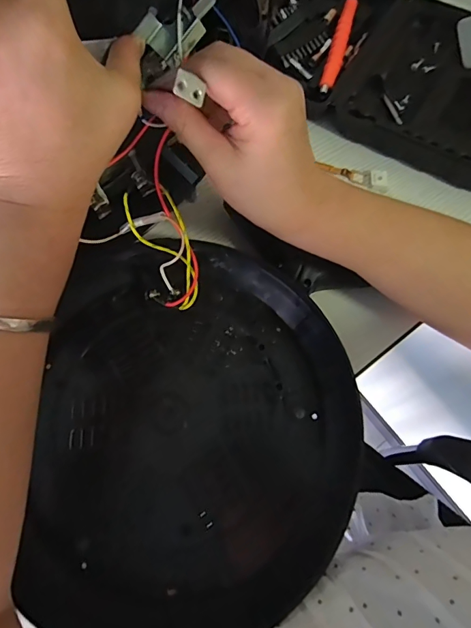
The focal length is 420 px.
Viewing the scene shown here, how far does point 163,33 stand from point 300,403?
26.2 cm

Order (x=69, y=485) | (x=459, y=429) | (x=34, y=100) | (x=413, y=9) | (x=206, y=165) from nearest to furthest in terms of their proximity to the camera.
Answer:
(x=34, y=100)
(x=206, y=165)
(x=69, y=485)
(x=413, y=9)
(x=459, y=429)

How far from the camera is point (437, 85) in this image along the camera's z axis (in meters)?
0.418

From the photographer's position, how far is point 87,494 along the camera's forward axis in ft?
0.972

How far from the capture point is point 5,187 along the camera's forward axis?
177 mm

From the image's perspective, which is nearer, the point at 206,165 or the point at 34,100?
the point at 34,100

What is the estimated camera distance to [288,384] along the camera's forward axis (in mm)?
322

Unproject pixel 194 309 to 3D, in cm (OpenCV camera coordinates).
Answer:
(-3.4, -0.4, 33.8)

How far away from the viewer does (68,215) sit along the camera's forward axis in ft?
0.627

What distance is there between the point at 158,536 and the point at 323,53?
0.473 metres

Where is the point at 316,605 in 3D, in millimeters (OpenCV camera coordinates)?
(45, 162, 253)

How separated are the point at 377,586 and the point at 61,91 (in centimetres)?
29.2

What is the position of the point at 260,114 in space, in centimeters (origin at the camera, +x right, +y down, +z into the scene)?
(1.2, -9.8, 19.5)

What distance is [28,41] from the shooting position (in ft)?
0.482

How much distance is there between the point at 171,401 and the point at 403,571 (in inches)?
6.77

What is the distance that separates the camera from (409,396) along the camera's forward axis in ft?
2.560

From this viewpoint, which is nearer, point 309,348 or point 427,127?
point 309,348

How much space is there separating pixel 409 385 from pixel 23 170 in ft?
2.364

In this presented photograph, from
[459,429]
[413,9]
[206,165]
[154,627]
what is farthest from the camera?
[459,429]

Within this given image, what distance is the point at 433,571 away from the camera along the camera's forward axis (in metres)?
0.241

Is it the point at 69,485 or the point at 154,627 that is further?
the point at 69,485

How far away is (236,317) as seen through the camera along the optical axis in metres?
0.338

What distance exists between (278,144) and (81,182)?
9.8cm
